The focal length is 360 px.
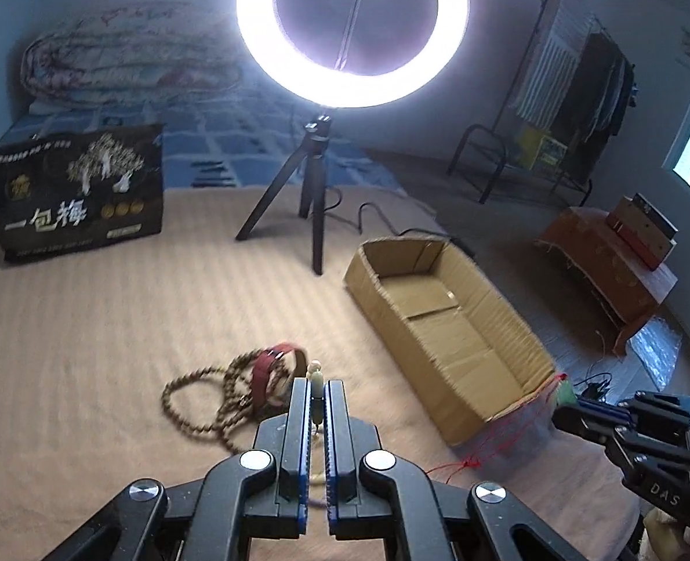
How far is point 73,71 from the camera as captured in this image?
650mm

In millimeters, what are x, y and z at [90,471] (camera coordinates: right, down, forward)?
(-203, 153, 202)

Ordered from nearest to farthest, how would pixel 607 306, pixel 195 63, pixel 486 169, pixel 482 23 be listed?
pixel 195 63
pixel 607 306
pixel 482 23
pixel 486 169

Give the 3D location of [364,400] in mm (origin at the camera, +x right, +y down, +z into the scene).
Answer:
(21, 120, 348)

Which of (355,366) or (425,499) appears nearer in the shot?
(425,499)

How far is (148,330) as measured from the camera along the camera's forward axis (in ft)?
1.068

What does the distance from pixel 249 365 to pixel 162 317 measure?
4.34 inches

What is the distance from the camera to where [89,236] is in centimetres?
36.4

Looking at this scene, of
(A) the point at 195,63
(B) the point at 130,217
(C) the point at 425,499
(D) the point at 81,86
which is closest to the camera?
(C) the point at 425,499

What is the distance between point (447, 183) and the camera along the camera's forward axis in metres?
1.918

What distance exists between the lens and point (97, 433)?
229 mm

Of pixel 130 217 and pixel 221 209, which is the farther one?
pixel 221 209

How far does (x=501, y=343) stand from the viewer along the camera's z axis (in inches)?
17.69

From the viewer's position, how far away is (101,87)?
74.2 cm

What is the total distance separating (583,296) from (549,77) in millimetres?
1246

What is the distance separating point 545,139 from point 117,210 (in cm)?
230.1

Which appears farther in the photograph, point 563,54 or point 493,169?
point 493,169

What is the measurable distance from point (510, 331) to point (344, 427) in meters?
0.412

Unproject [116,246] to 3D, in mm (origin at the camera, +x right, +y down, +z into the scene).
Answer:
(-298, -49, 398)

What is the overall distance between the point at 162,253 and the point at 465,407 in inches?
15.45

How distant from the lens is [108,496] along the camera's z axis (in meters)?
0.195

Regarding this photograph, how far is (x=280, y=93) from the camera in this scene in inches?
49.94

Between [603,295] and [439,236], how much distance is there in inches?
49.93
